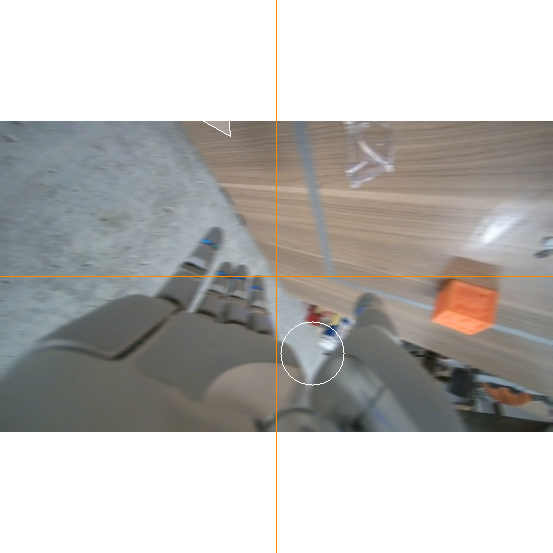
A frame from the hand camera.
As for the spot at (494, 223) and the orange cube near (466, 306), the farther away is the orange cube near (466, 306).
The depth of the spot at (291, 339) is 41.7 in.
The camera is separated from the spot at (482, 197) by 7.9 in.
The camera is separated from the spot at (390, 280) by 15.5 in.
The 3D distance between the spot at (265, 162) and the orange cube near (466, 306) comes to 14.5 in.
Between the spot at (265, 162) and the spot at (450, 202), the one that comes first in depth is the spot at (450, 202).
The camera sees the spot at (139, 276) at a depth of 13.3 in.
